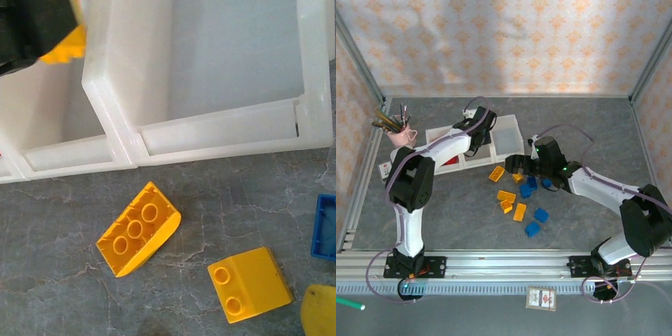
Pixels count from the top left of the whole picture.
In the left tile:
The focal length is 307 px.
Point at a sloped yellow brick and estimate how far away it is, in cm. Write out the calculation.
Location: (138, 228)
Edges: (120, 215), (156, 250)
Span in the image = sqrt((156 - 120)^2 + (250 - 215)^2) = 50 px
True span: about 3.7 cm
Distance = focal length * true span / span in the image = 307 * 3.7 / 50 = 22.7 cm
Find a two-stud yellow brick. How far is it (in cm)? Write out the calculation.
Location: (250, 284)
Edges: (218, 296), (280, 271)
Span in the image = sqrt((280 - 218)^2 + (296 - 271)^2) = 67 px
True span: about 3.7 cm
Distance = focal length * true span / span in the image = 307 * 3.7 / 67 = 17.0 cm
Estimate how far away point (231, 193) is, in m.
0.20
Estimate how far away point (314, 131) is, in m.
0.16
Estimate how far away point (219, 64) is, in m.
0.23
